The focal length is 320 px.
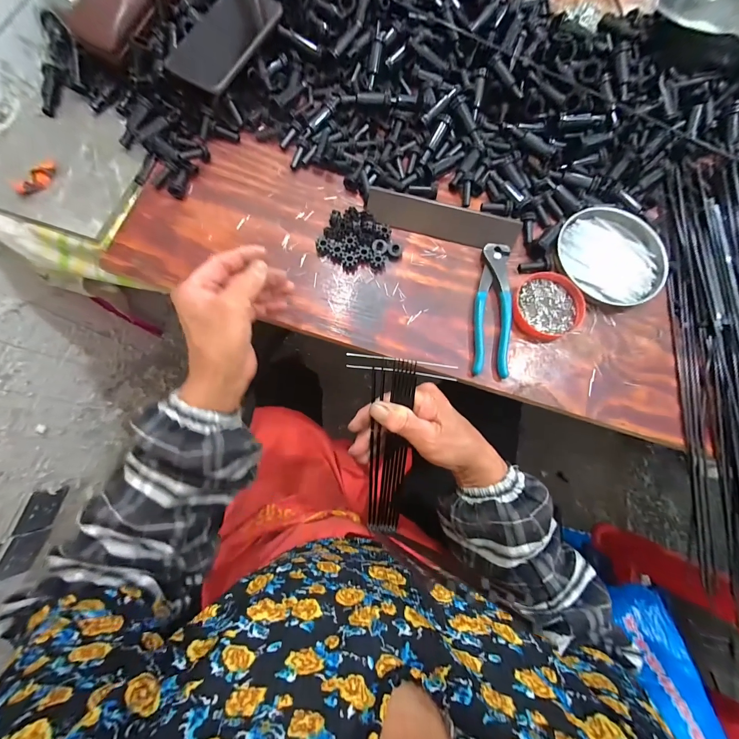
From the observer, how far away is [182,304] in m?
0.26

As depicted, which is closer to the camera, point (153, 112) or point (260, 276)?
point (260, 276)

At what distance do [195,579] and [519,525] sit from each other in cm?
29.8

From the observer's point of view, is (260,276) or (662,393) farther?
(662,393)

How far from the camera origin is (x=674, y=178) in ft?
1.44

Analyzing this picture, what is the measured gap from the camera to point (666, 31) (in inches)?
19.97

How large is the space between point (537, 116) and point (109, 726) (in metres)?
0.68

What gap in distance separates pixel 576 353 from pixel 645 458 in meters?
1.09

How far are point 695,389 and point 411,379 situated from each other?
35.4 centimetres

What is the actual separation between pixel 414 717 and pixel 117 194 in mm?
604

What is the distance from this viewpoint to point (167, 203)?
0.41m

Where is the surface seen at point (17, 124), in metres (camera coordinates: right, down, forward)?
(-0.493, -0.343, 0.443)

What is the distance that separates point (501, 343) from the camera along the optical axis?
0.37 metres

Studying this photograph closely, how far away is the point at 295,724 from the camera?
0.15 metres

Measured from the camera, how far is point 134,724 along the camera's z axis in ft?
0.50

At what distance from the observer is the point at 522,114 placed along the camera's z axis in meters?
0.44

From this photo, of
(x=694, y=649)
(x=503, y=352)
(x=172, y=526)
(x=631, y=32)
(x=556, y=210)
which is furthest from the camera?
(x=694, y=649)

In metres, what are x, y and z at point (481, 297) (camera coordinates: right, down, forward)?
(0.133, -0.086, 0.383)

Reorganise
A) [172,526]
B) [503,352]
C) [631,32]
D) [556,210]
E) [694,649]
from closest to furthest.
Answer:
[172,526] → [503,352] → [556,210] → [631,32] → [694,649]

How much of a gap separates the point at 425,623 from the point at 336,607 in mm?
61

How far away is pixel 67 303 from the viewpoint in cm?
60.1

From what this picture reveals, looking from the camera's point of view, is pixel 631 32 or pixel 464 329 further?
pixel 631 32

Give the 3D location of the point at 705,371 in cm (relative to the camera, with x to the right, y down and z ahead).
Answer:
(39.5, 0.1, 37.8)
